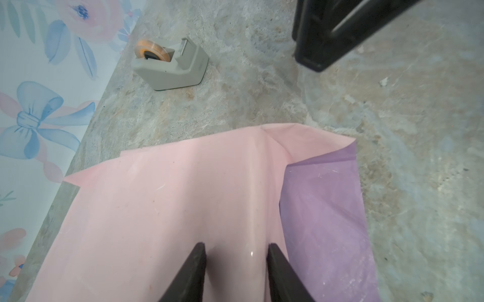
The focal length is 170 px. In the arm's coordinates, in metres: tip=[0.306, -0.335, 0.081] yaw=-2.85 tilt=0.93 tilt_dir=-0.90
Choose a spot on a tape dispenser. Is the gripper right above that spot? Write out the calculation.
Tape dispenser: at (170, 66)
Where the gripper would land: (238, 249)
Gap right in the image ≈ -0.122 m
Gap up in the image ≈ 0.211 m
Image right, in the arm's axes = (cos(yaw), sin(yaw)) = (cos(-2.85), sin(-2.85)) = (-0.958, -0.287)
Image up, in the arm's axes = (-sin(yaw), cos(yaw)) = (0.287, -0.958)
Move = gap right * image right + gap up * image up = -0.122 * (-0.958, -0.287) + 0.211 * (0.287, -0.958) = (0.177, -0.167) m
New position = tip + move = (0.306, -0.335) + (0.177, -0.167) = (0.483, -0.502) m
Length of the move = sqrt(0.177^2 + (-0.167)^2) = 0.243 m
Lined up (within 0.02 m)? 0.243 >= 0.02, so no
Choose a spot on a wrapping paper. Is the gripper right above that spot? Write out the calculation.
Wrapping paper: at (174, 195)
Where the gripper would land: (238, 249)
Gap right in the image ≈ -0.042 m
Gap up in the image ≈ 0.029 m
Image right, in the arm's axes = (cos(yaw), sin(yaw)) = (cos(-2.85), sin(-2.85)) = (-0.958, -0.287)
Image up, in the arm's axes = (-sin(yaw), cos(yaw)) = (0.287, -0.958)
Move = gap right * image right + gap up * image up = -0.042 * (-0.958, -0.287) + 0.029 * (0.287, -0.958) = (0.049, -0.016) m
New position = tip + move = (0.306, -0.335) + (0.049, -0.016) = (0.355, -0.351) m
Length of the move = sqrt(0.049^2 + (-0.016)^2) = 0.052 m
Lined up (within 0.02 m)? 0.052 >= 0.02, so no
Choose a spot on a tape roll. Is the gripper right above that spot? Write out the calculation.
Tape roll: at (147, 48)
Where the gripper would land: (238, 249)
Gap right in the image ≈ -0.148 m
Gap up in the image ≈ 0.232 m
Image right, in the arm's axes = (cos(yaw), sin(yaw)) = (cos(-2.85), sin(-2.85)) = (-0.958, -0.287)
Image up, in the arm's axes = (-sin(yaw), cos(yaw)) = (0.287, -0.958)
Move = gap right * image right + gap up * image up = -0.148 * (-0.958, -0.287) + 0.232 * (0.287, -0.958) = (0.208, -0.180) m
New position = tip + move = (0.306, -0.335) + (0.208, -0.180) = (0.514, -0.515) m
Length of the move = sqrt(0.208^2 + (-0.180)^2) = 0.275 m
Lined up (within 0.02 m)? 0.275 >= 0.02, so no
